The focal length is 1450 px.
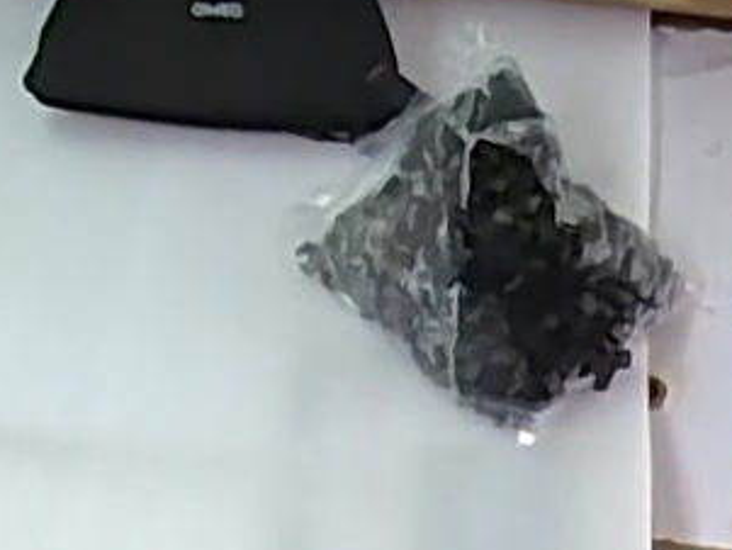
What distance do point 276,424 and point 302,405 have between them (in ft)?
0.05

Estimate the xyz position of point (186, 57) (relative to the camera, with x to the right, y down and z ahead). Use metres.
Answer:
(-0.092, -0.111, 0.756)

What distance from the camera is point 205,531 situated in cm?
61.2

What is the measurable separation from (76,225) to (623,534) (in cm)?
31.3

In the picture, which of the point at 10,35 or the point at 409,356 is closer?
the point at 409,356

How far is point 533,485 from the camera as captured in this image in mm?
617

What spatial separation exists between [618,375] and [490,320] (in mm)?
65

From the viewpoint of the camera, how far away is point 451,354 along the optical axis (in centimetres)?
64.7

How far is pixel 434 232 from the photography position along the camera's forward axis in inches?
25.43

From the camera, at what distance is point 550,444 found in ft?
2.05

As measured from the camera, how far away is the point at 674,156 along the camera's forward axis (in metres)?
0.74

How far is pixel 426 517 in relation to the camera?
60.8 cm

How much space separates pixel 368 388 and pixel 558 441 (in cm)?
9.0

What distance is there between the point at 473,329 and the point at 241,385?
11.0 centimetres

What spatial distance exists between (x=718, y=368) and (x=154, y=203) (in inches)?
11.40

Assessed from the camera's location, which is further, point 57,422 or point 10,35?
point 10,35

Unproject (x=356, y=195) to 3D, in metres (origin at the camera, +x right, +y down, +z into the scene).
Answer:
(-0.005, -0.038, 0.709)

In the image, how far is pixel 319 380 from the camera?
2.177ft

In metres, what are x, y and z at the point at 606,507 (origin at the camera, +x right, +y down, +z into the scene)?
(0.104, 0.100, 0.620)

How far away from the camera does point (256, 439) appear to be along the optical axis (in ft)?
2.12

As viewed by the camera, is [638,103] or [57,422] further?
[638,103]
